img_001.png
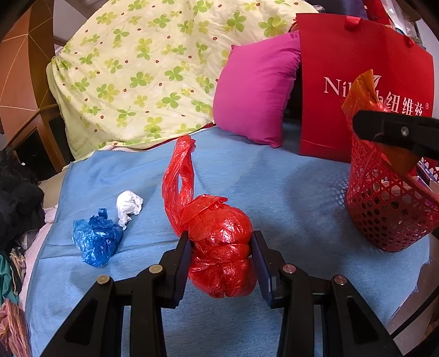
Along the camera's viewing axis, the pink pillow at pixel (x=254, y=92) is 43 cm out.
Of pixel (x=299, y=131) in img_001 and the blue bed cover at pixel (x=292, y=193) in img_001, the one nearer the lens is the blue bed cover at pixel (x=292, y=193) in img_001.
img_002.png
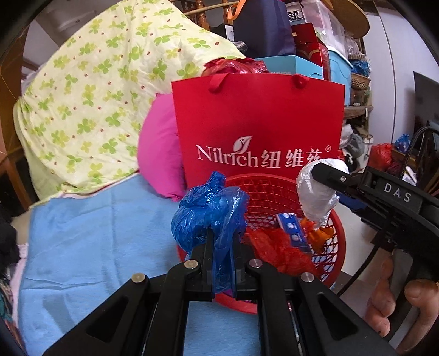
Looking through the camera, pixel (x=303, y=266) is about 16 cm away.
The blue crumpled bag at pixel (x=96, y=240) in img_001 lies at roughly 23 cm from the camera.
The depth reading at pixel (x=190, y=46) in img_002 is 49 cm.
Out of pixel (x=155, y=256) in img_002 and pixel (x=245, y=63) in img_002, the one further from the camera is pixel (x=245, y=63) in img_002.
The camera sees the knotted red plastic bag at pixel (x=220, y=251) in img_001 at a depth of 10 cm.
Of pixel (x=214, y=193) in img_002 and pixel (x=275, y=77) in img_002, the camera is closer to pixel (x=214, y=193) in img_002.
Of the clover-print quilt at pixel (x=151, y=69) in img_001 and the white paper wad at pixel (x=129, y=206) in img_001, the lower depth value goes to the white paper wad.
